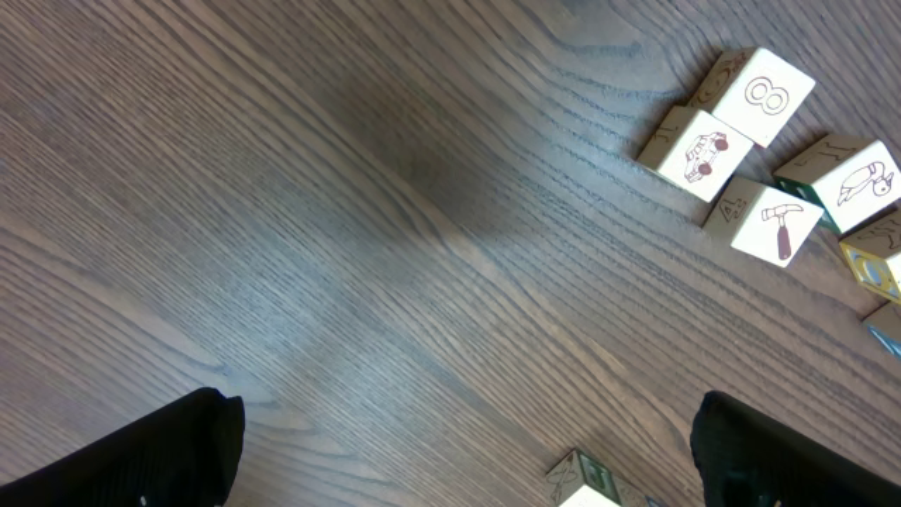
Compared with the spot now at the image centre, does the numbered cube at x=755, y=89 slip out of the picture earlier or later when the camera turns left? Answer: earlier
If the gripper moved right, as seen from its wrist camera, would that carry it toward the numbered cube at x=755, y=89? Answer: yes
